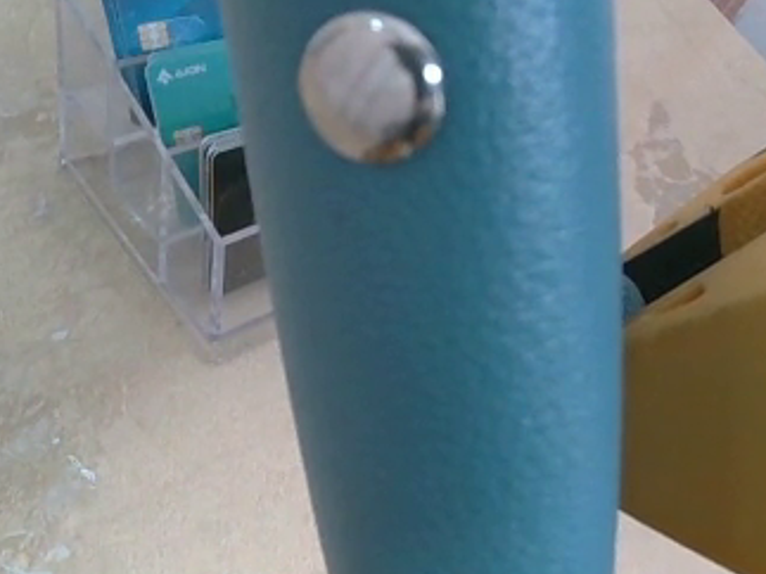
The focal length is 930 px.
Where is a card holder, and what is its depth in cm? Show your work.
Position in the image: (212, 278)
Edge pixels: (57, 39), (251, 331)
Apparent span = √((251 − 57)² + (331 − 39)²) = 351 px
Real span ≈ 11.6 cm
Distance = focal length × real span ÷ apparent span = 930 × 11.6 ÷ 351 = 30.7 cm
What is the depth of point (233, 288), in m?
0.323
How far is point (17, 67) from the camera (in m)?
0.344
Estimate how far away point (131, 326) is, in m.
0.306
